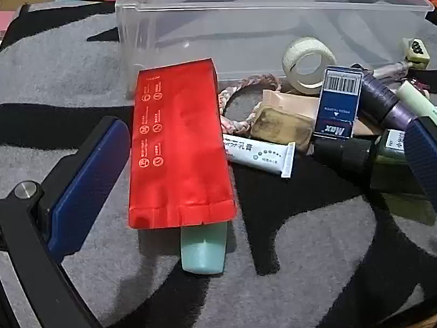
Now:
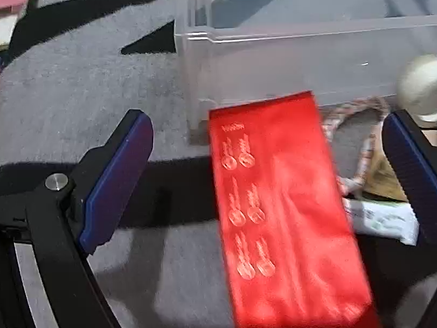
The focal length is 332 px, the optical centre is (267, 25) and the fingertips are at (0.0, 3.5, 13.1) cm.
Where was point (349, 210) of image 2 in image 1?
[232, 140]
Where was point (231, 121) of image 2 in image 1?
[152, 75]
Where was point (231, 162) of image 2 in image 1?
[147, 97]
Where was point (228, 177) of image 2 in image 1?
[143, 106]
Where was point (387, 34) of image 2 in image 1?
[277, 15]
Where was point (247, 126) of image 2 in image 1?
[162, 77]
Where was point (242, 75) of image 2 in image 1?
[166, 50]
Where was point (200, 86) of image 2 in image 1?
[133, 50]
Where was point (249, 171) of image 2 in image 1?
[158, 102]
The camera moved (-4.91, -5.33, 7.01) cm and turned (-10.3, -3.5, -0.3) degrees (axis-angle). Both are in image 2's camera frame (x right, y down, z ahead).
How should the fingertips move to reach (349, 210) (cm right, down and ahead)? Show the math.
Match in image 1: (232, 140)
Lens distortion: too large to triangulate
Estimated depth ≈ 14.0 cm
Right of the camera ≈ 4.0 cm
Down from the camera ≈ 9.0 cm
From the fingertips = (right, down, depth) − fingertips = (4.0, 9.0, 14.0) − (0.0, 3.5, 13.1) = (4.0, 5.5, 0.9) cm
Between the fingers? no
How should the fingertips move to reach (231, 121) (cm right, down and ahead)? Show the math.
Match in image 1: (152, 75)
Lens distortion: small
Without the rotation = (152, 75) rotated by (10.3, 3.5, 0.3) degrees = (175, 14)
Parallax in y = 14 − 121 = -107 px
Pixels from centre = 14 − 25 = -11 px
Depth = (focal length × move down − pixels from centre × move ahead) ÷ parallax = (332 × (-5.33) − (-11) × 7.01) ÷ (-107) = (-1769.56 − (-77.11)) ÷ (-107) = -1692.45 ÷ (-107) = 15.8 cm
Right of the camera = (x − centre x) × depth ÷ focal length = (231 − 267) × 15.8 ÷ 332 = -1.7 cm
Down from the camera = (y − centre y) × depth ÷ focal length = (121 − 25) × 15.8 ÷ 332 = 4.6 cm
From the fingertips = (right, down, depth) − fingertips = (-1.7, 4.6, 15.8) − (0.0, 3.5, 13.1) = (-1.7, 1.1, 2.7) cm
Between the fingers? no
